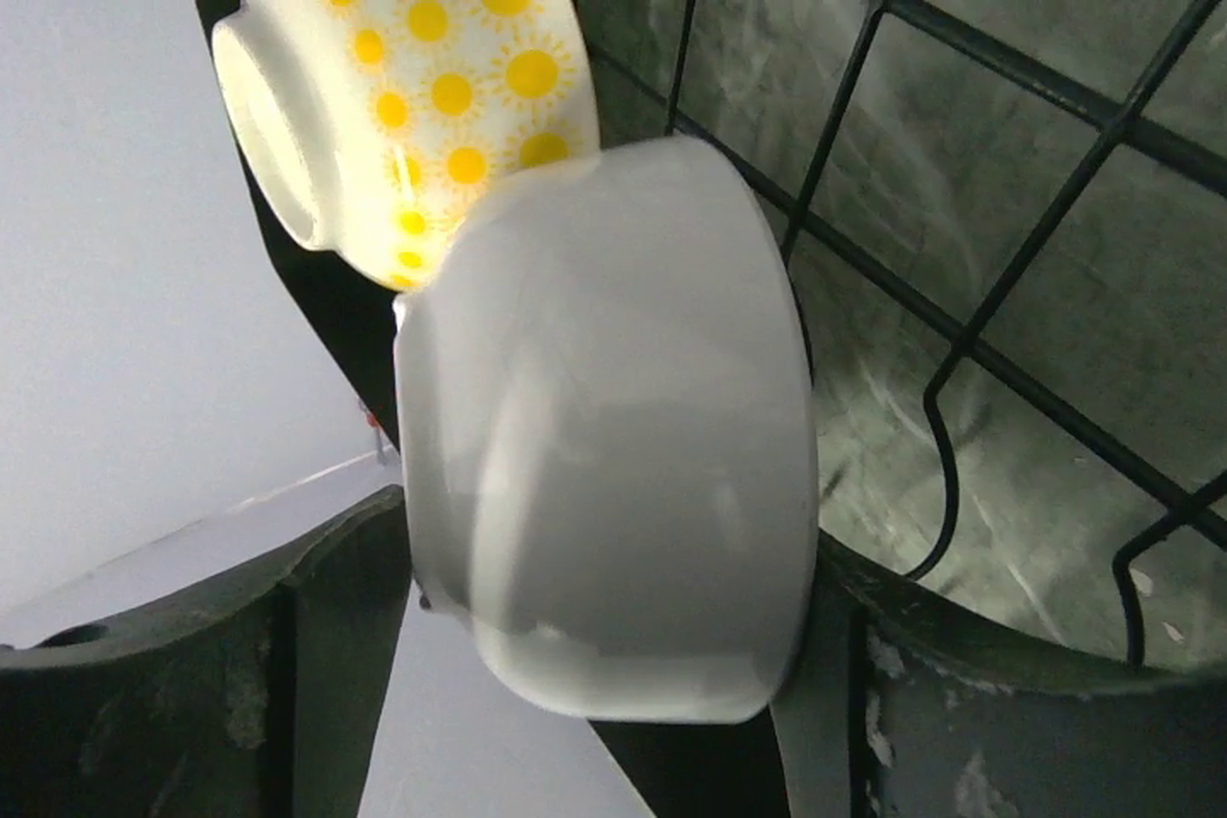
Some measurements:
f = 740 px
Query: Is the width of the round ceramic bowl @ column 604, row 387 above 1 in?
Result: Yes
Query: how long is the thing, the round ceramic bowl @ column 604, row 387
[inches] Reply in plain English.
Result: Taking its longest dimension, the round ceramic bowl @ column 604, row 387 measures about 3.4 in.
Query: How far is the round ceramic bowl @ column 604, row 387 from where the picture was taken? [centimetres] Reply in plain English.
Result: From where the picture was taken, the round ceramic bowl @ column 604, row 387 is about 9.5 cm away.
